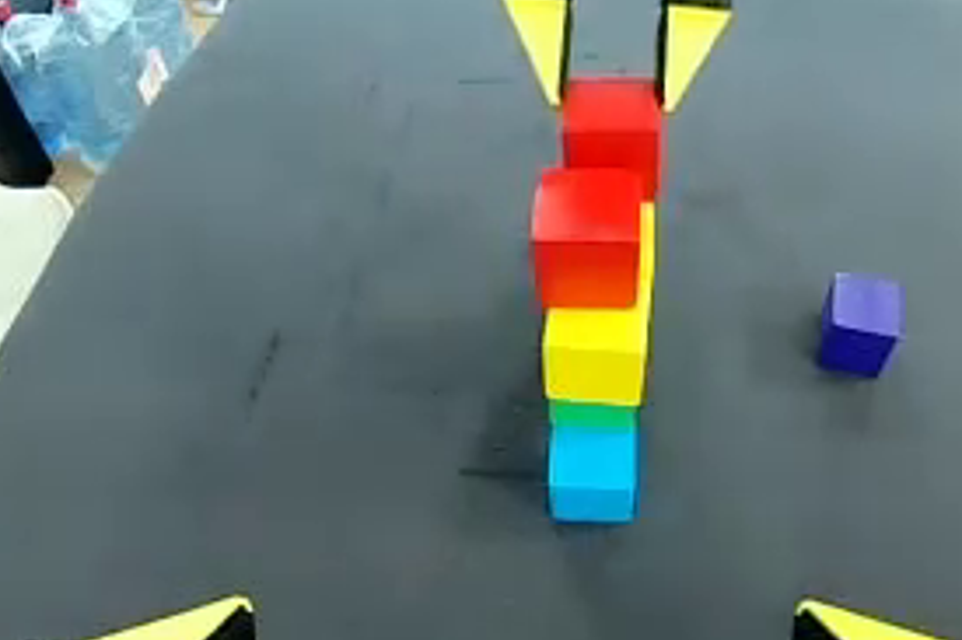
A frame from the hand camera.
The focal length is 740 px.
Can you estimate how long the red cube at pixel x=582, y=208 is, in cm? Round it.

~4 centimeters.

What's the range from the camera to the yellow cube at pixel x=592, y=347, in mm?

~213 millimeters.

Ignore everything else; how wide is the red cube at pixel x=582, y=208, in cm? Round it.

~3 centimeters.

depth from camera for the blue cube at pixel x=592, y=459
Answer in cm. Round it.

~25 centimeters.

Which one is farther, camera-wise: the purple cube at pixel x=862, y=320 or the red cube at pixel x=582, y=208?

The purple cube.

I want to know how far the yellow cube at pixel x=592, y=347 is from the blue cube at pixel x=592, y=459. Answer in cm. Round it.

~6 centimeters.

